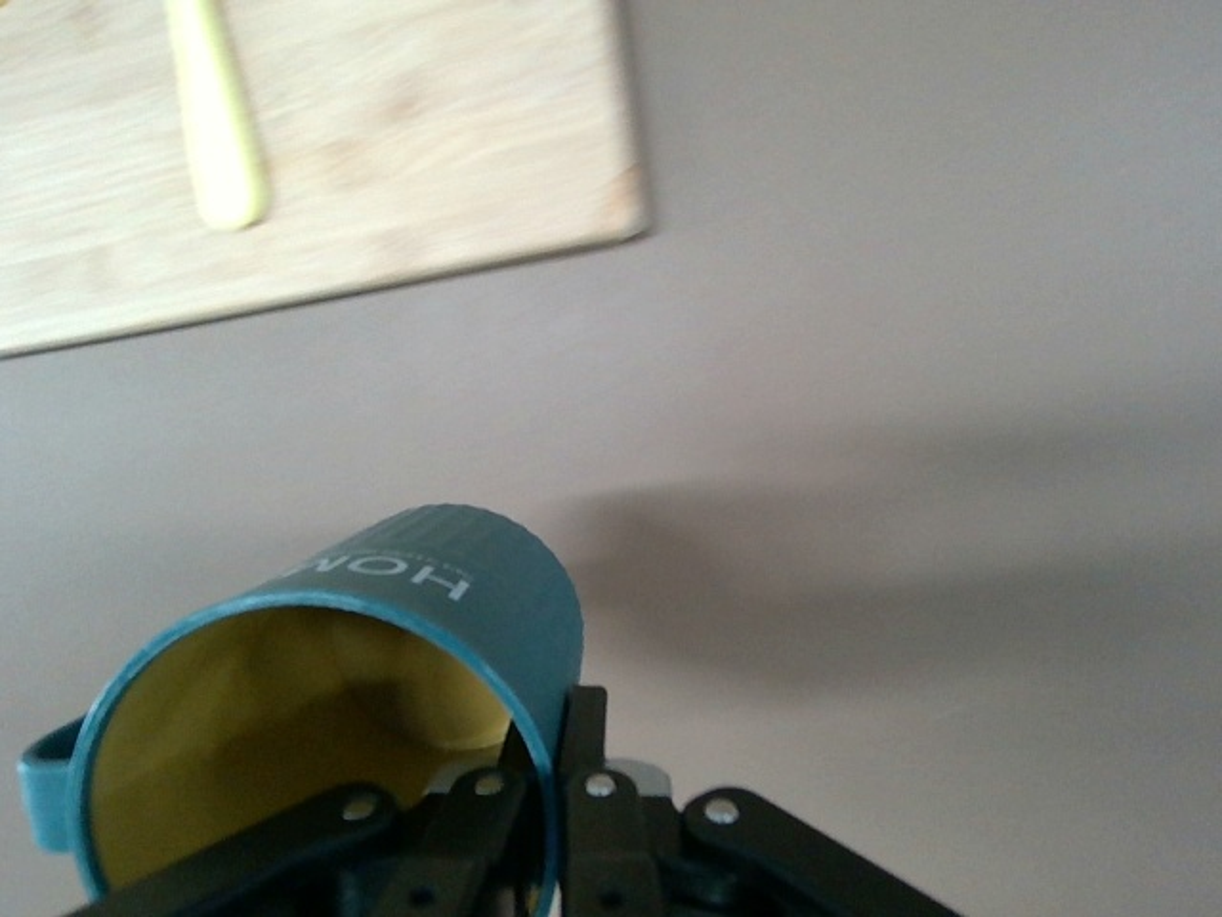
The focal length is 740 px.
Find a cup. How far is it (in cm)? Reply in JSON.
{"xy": [384, 663], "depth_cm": 20.6}
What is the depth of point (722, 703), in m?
0.312
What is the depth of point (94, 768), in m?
0.125
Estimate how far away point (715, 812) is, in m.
0.108
